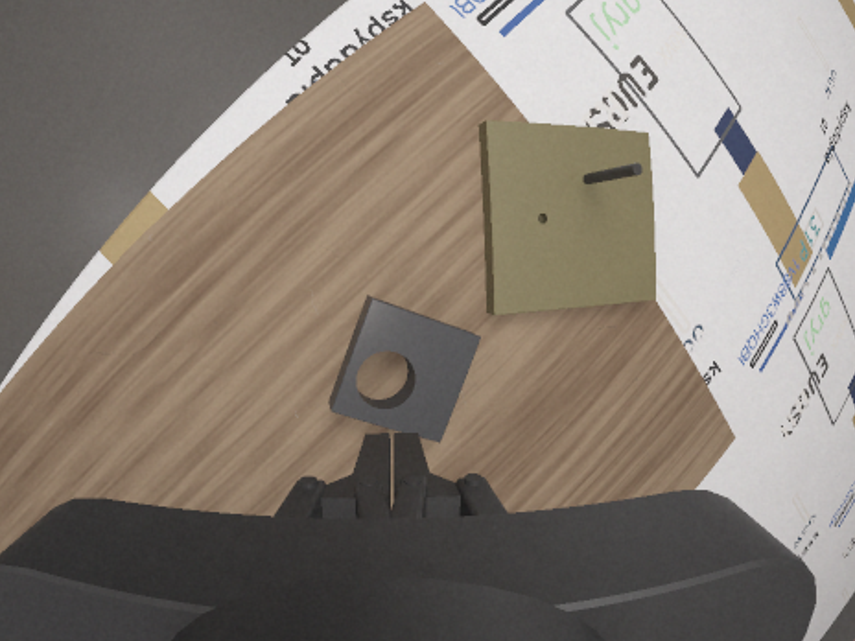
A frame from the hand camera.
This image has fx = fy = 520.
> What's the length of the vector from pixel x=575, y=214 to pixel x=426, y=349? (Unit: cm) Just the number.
11.8
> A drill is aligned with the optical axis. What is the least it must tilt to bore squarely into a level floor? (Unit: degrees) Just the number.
17
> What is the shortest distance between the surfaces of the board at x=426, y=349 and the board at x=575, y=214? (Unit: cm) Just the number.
1.4
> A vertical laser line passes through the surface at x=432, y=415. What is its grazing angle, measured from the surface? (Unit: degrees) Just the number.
90
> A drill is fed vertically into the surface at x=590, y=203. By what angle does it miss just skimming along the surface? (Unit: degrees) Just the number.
90
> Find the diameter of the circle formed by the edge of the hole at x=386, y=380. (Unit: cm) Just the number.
3.2
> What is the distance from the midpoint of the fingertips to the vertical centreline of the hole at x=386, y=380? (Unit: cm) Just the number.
1.8
